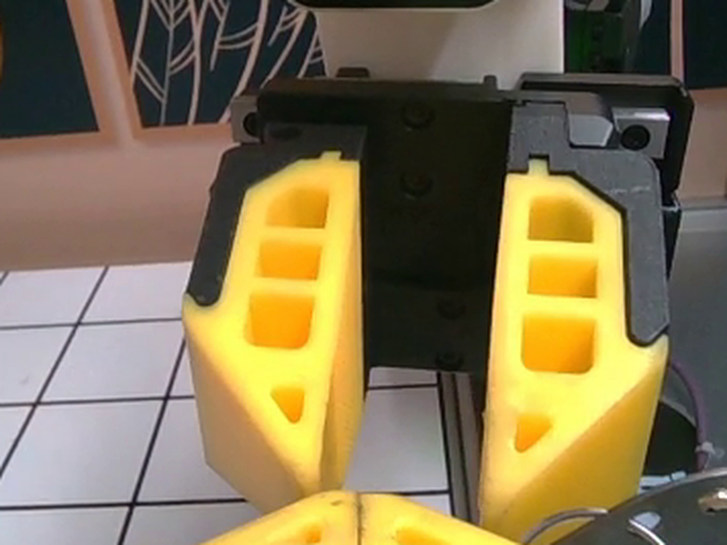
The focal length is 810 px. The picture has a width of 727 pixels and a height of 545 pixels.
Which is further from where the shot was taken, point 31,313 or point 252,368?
point 31,313

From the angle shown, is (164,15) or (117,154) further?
(117,154)

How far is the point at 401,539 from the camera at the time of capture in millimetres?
82

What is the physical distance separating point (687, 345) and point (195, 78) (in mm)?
474

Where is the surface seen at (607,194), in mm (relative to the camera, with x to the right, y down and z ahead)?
(41, -13, 138)

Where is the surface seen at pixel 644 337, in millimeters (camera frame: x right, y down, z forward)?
(41, 9, 119)

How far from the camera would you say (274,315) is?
131mm

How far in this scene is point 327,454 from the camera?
11.9 centimetres

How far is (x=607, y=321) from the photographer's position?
12.3cm

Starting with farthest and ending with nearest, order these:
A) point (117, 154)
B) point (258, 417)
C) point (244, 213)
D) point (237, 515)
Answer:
point (117, 154) > point (237, 515) > point (244, 213) > point (258, 417)

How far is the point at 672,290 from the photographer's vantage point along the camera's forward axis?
0.659 meters

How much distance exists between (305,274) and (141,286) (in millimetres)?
616

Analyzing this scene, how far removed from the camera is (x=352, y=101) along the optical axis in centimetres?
16.1

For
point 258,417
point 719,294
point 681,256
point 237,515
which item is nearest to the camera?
point 258,417

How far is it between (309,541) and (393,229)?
10.3 cm

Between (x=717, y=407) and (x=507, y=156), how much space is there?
0.461 m

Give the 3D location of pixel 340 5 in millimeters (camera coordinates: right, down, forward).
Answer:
(-4, -49, 147)

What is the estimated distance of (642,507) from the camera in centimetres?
11.8

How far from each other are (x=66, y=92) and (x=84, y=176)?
0.085 m

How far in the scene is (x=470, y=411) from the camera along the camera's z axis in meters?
0.559

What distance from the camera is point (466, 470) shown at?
514mm

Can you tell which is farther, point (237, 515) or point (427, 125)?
point (237, 515)

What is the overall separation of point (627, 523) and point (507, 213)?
0.169 feet
